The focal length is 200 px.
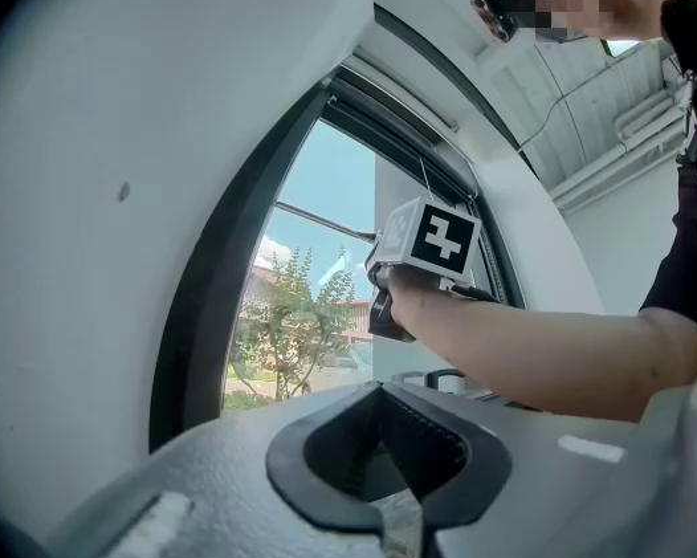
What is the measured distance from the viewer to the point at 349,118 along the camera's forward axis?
0.51 metres

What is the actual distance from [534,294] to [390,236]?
23.43 inches

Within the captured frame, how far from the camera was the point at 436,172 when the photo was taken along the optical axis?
621mm

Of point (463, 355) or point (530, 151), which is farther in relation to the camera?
point (530, 151)

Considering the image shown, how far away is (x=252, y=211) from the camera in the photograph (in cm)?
22.2

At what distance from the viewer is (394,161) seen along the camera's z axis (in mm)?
638

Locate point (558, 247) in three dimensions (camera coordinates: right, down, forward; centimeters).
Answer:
(63.6, -10.7, 41.4)

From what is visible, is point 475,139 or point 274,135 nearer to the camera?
point 274,135

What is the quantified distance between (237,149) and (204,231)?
9.3cm

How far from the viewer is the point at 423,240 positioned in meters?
0.16

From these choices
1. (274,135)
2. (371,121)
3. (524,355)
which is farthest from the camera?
(371,121)

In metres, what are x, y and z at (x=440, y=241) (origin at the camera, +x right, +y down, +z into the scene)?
(0.080, -0.033, 0.162)

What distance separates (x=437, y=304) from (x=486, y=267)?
55.5 centimetres

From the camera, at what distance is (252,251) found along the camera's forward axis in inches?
8.27

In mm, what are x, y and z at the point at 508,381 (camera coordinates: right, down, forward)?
(121, 79, 114)

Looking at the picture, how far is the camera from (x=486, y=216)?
661 mm

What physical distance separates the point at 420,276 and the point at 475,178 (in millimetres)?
889

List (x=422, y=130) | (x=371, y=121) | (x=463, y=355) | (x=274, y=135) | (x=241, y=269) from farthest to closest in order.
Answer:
(x=422, y=130) > (x=371, y=121) > (x=274, y=135) > (x=241, y=269) > (x=463, y=355)

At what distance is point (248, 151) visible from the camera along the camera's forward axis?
0.667 feet

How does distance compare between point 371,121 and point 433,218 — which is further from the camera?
point 371,121

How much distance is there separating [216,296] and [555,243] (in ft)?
2.66

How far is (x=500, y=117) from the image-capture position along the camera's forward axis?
36.62 inches

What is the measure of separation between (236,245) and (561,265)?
768 millimetres
